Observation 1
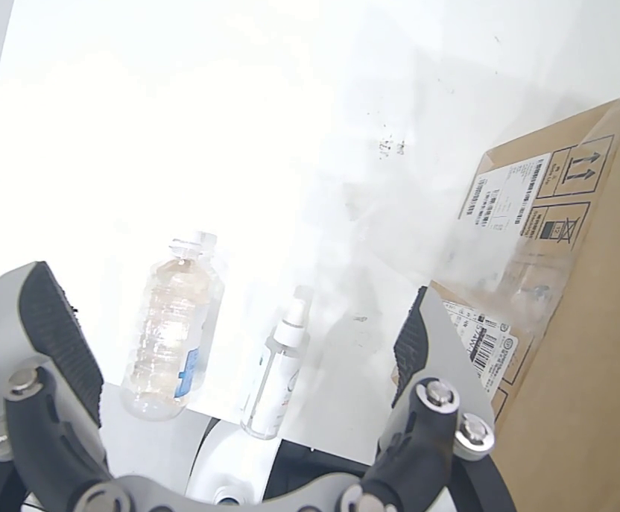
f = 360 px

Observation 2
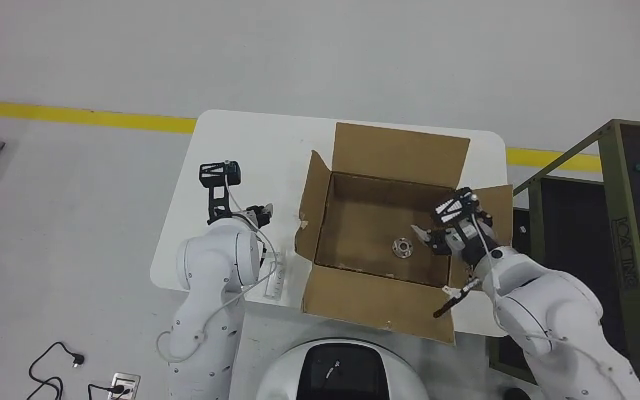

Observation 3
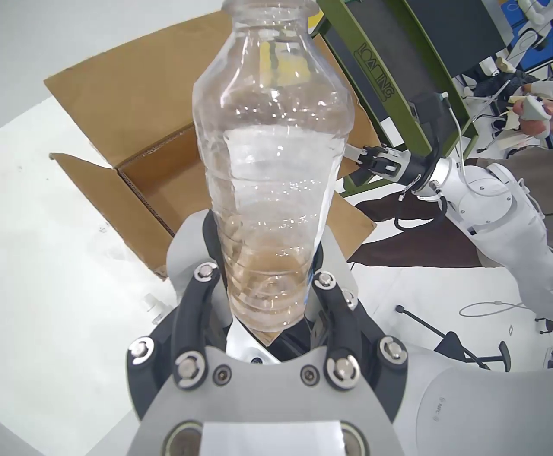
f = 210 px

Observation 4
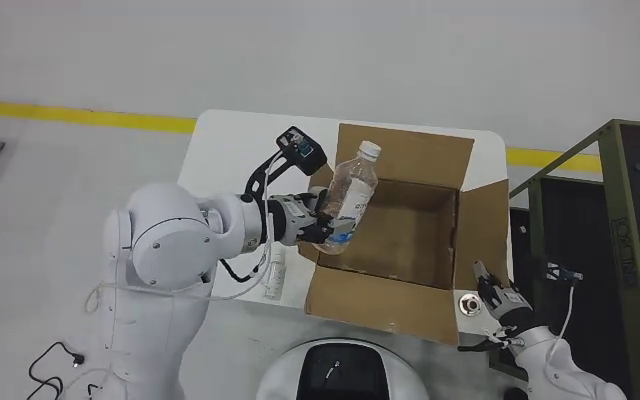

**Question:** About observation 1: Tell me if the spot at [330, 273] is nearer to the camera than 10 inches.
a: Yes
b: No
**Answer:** b

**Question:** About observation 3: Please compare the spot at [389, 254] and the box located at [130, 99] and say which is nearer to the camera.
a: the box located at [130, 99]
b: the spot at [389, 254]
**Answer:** a

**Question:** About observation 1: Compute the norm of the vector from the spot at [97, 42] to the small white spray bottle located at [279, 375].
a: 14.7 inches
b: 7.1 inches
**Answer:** a

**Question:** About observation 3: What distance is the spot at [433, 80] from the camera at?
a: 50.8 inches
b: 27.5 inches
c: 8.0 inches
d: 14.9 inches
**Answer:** b

